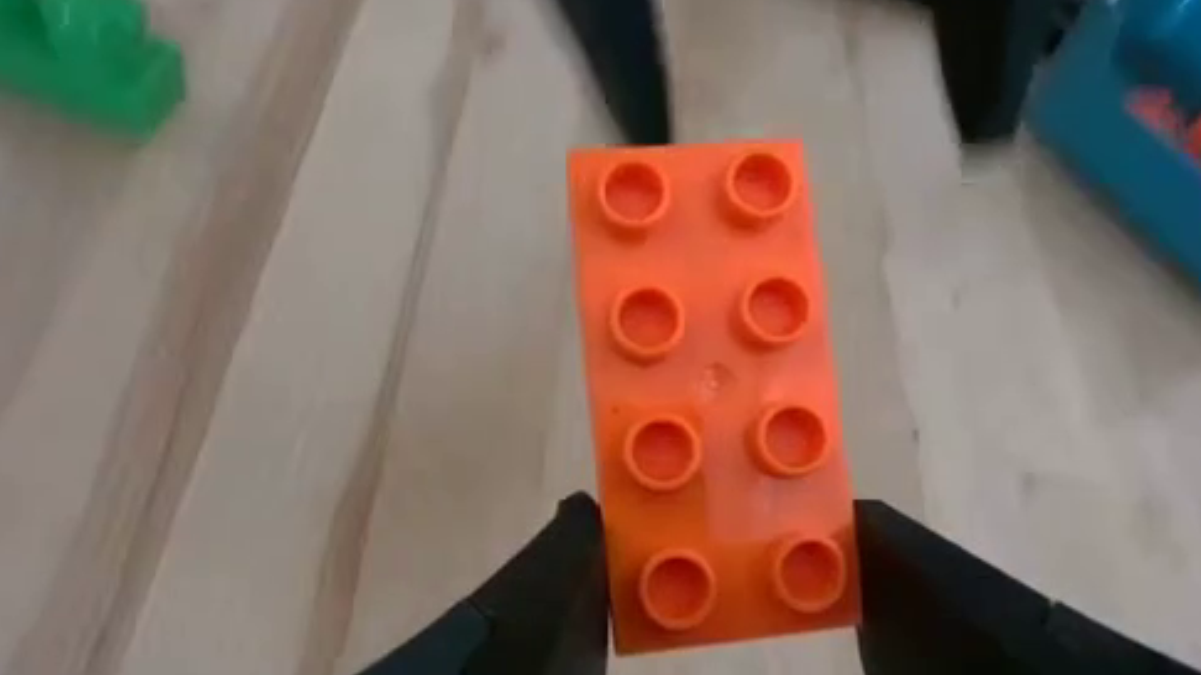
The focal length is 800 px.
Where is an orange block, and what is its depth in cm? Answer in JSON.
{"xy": [703, 288], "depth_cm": 10.0}
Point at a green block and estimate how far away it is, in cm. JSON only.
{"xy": [55, 43], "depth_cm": 22.8}
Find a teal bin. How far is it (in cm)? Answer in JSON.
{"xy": [1175, 33], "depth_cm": 46.9}
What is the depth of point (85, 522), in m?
0.195
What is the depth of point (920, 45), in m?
0.452
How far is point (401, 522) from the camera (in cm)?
22.1
